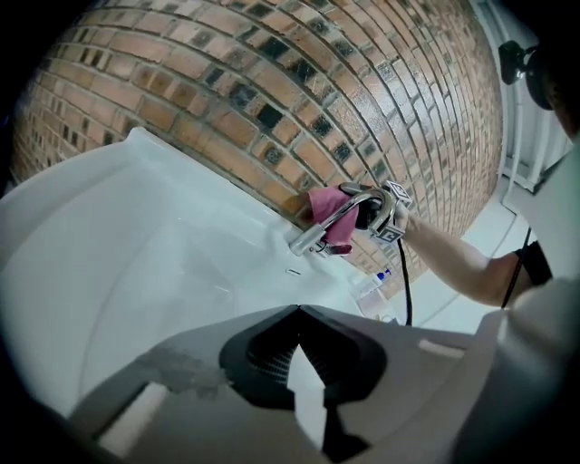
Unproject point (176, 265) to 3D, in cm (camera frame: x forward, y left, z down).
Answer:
(19.2, 20.2, 5.5)

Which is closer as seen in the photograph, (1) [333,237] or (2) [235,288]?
(2) [235,288]

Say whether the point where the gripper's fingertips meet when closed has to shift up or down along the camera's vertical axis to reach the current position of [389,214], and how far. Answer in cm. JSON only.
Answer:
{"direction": "up", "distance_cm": 8.6}

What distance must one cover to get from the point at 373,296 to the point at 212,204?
56.5 centimetres

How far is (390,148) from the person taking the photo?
30.5 cm

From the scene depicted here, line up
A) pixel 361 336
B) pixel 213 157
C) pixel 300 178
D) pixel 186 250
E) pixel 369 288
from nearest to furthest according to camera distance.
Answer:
pixel 361 336, pixel 186 250, pixel 213 157, pixel 300 178, pixel 369 288

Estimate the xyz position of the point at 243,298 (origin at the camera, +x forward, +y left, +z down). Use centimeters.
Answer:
(25.2, 9.9, 13.0)

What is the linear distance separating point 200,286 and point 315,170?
1.188 ft

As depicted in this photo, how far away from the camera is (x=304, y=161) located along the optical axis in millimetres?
310

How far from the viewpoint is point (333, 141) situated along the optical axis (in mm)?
287

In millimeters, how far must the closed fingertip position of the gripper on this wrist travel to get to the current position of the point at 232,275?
194

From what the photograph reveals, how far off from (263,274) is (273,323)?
0.237 meters

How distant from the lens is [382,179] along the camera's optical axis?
0.371m

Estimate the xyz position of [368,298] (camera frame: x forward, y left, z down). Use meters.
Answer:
(0.430, -0.273, 0.233)

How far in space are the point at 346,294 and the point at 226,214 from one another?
472 mm

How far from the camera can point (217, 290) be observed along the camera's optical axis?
226 mm

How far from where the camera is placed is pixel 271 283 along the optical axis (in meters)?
0.305

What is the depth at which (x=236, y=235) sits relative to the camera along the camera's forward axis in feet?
0.945

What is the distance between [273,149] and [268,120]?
0.064 m

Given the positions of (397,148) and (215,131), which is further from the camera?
(397,148)

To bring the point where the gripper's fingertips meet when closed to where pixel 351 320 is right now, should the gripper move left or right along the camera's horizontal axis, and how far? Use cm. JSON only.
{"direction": "right", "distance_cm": 2.7}

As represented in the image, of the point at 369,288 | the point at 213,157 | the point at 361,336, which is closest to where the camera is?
the point at 361,336

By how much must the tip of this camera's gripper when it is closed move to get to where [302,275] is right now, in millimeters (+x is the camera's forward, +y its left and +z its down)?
(263, -19, 61)

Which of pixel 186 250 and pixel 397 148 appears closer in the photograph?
pixel 186 250

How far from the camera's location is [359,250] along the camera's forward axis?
0.539 meters

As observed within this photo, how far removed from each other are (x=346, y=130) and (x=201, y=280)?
0.448 m

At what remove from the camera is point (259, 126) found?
0.799 ft
